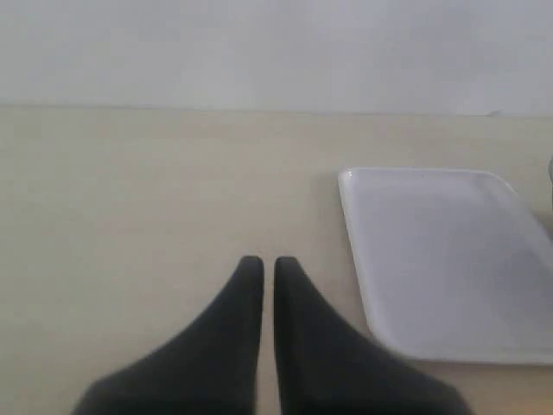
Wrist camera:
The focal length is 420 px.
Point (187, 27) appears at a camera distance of 24 in.
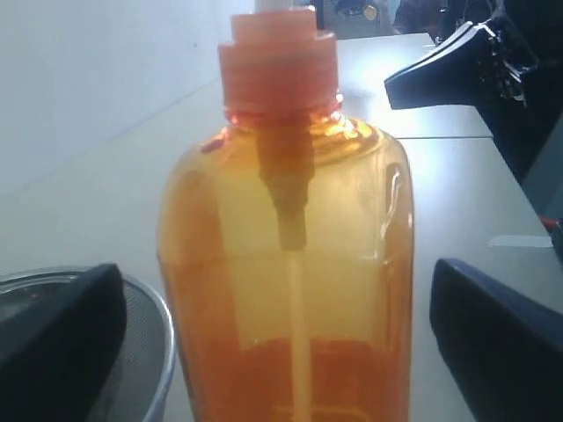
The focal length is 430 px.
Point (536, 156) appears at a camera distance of 42 in.
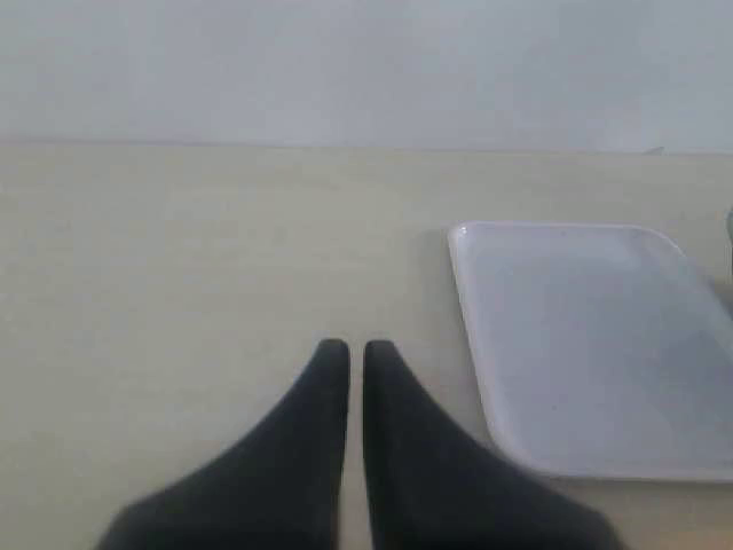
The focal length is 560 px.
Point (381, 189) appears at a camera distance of 23 in.
